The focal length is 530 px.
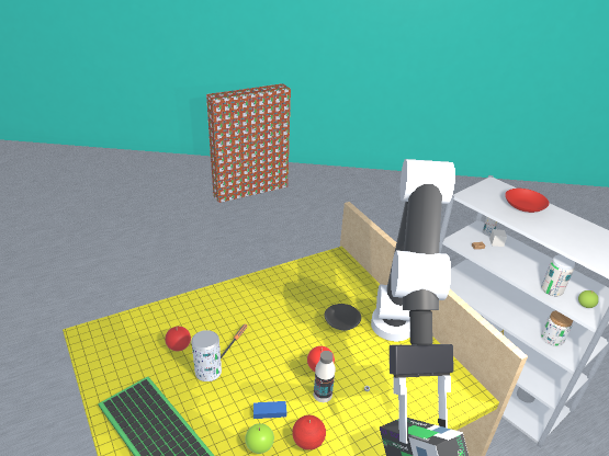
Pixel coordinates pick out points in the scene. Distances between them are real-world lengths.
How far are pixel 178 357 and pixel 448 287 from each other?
73.8cm

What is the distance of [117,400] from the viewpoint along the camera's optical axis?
4.064 feet

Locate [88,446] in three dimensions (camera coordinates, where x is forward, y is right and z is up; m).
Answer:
(2.062, -0.852, -0.866)

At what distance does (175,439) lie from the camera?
1.161m

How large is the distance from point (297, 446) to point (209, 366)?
28.8cm

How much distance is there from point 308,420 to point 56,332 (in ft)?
6.105

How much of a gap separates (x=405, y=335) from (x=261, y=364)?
0.403 m

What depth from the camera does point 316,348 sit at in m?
1.346

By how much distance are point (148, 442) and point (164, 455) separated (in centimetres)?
4.9

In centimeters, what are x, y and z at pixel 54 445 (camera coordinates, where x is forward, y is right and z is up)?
(206.0, -98.4, -86.0)

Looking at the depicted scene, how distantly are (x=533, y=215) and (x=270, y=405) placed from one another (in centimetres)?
128.0

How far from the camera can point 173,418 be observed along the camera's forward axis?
1204 mm

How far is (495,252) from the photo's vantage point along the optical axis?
7.035 ft

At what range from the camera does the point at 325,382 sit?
48.66 inches

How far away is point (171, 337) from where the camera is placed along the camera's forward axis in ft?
4.477

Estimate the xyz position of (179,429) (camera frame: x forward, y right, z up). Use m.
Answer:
(1.181, -0.282, -0.456)

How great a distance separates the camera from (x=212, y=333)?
128.9cm

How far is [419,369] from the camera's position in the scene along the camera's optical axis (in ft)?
3.349
